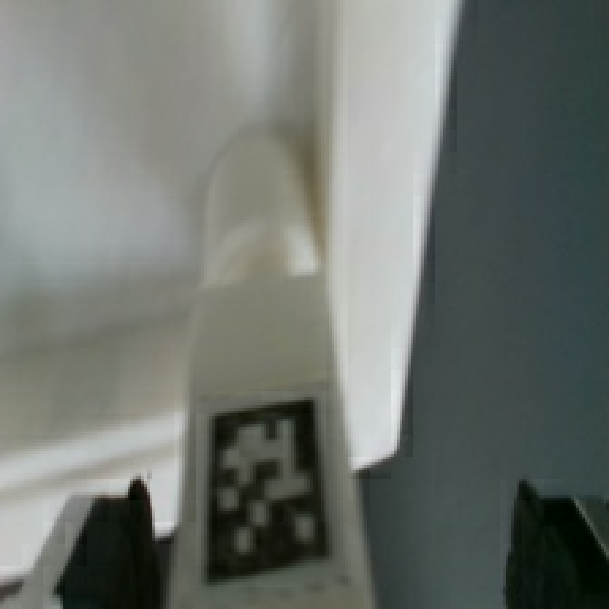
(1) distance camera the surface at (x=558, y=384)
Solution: Around 216 mm.
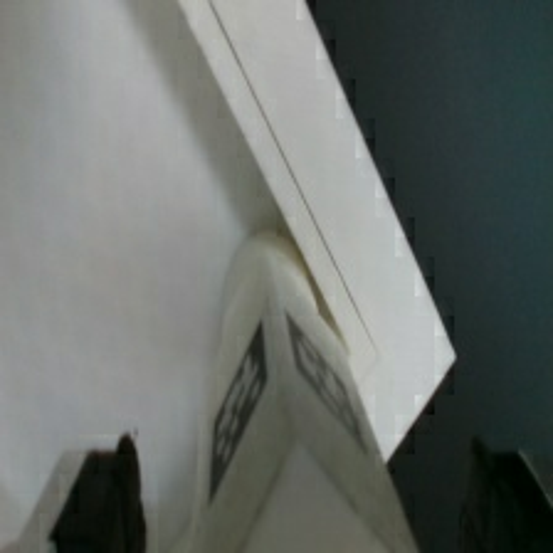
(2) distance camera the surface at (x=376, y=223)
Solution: Around 128 mm.
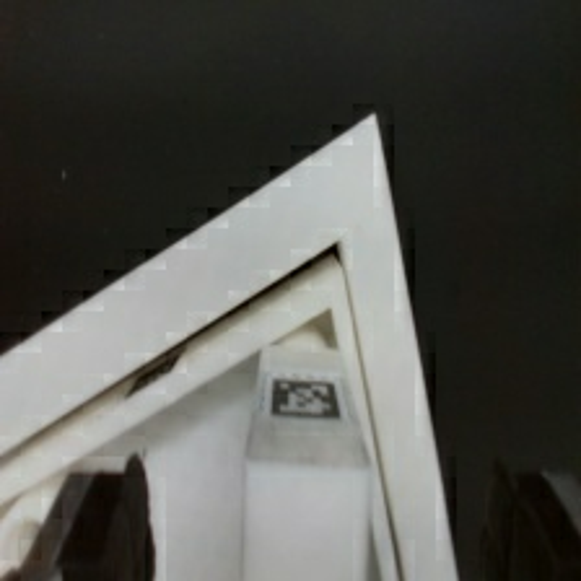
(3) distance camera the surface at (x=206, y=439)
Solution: Around 189 mm.
